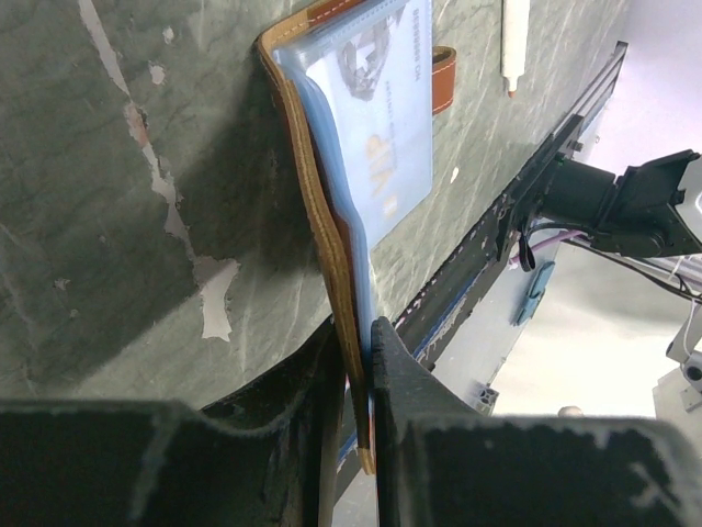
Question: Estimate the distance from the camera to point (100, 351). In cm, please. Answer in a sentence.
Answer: Point (100, 351) lies at roughly 12.7 cm from the camera.

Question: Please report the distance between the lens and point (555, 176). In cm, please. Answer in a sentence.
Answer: The camera depth at point (555, 176) is 44.5 cm.

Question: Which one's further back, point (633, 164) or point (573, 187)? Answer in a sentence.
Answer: Between point (633, 164) and point (573, 187), the greater distance from the camera belongs to point (633, 164).

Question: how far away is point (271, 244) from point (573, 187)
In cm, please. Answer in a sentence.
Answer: The Euclidean distance from point (573, 187) to point (271, 244) measures 36.6 cm.

